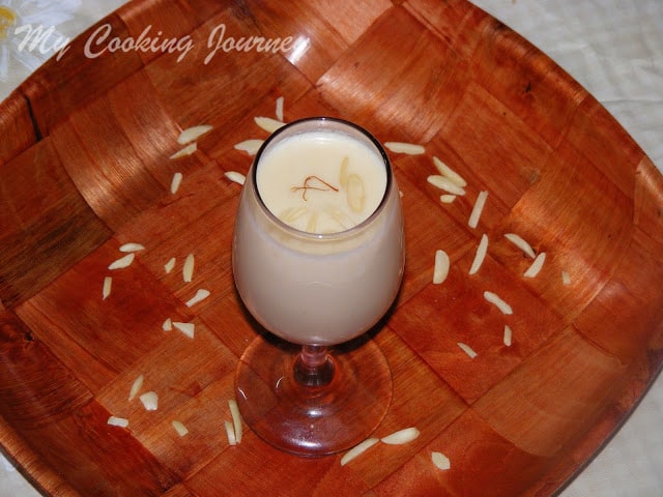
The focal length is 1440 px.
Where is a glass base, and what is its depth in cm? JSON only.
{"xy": [312, 401], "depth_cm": 62.7}
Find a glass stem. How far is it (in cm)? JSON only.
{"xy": [313, 367], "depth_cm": 62.7}
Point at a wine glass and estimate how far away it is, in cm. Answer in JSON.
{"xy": [316, 285], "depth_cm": 52.1}
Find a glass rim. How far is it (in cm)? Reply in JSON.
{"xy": [336, 233], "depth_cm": 50.8}
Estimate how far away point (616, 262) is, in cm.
62.1
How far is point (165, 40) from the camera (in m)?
0.653
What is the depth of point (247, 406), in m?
0.606
